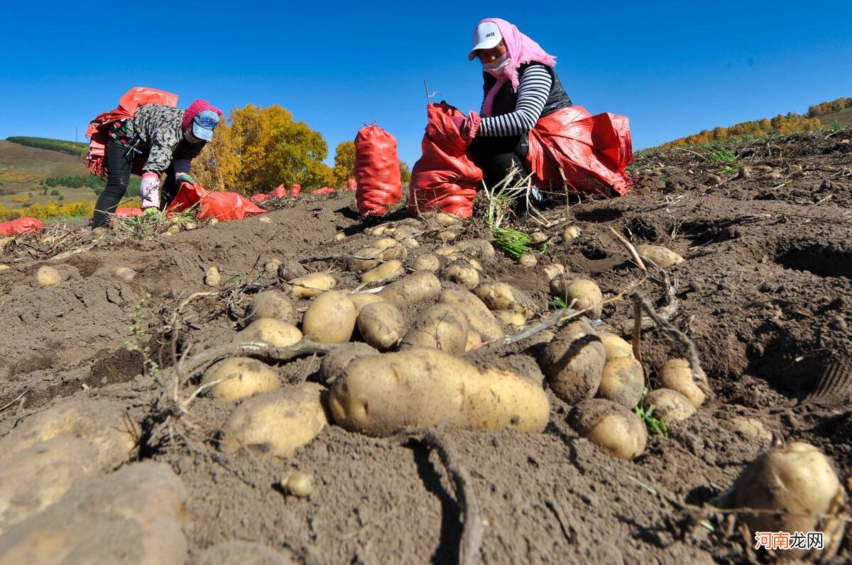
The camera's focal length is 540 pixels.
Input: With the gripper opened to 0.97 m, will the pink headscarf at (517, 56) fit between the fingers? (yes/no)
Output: yes
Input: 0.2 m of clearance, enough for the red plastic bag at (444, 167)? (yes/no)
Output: no
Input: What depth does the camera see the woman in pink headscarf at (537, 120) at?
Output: 2.95 m
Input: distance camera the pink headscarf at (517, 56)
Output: 2.91 m
